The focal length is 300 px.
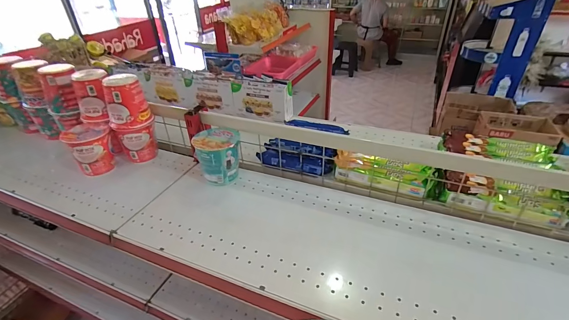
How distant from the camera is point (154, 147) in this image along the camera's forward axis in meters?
0.798

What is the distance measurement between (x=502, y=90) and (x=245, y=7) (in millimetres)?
1753

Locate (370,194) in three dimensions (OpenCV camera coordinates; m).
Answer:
(0.194, 0.078, 0.672)

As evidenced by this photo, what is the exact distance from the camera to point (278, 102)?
91.4cm

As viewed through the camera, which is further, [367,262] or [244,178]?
[244,178]

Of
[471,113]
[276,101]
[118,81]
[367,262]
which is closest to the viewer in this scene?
[367,262]

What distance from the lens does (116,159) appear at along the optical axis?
785mm

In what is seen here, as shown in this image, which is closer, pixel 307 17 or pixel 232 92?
pixel 232 92

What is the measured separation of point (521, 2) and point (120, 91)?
2108 millimetres

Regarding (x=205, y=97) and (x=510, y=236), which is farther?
(x=205, y=97)

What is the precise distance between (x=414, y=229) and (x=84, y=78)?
2.724 feet

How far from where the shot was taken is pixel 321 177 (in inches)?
27.82

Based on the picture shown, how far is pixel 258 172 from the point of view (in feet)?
2.527

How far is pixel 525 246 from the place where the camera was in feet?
1.742

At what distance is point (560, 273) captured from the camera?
19.05 inches

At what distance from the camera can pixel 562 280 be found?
47.3 centimetres

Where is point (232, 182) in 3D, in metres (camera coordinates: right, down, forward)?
(-0.124, 0.053, 0.708)

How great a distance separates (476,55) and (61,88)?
7.485ft

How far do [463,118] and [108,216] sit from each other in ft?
6.429

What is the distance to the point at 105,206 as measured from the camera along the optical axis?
65.0cm

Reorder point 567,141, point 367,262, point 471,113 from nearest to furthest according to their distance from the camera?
1. point 367,262
2. point 567,141
3. point 471,113

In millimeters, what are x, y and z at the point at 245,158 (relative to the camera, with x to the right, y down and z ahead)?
(-104, -5, 790)

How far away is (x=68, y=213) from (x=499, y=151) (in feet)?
3.191
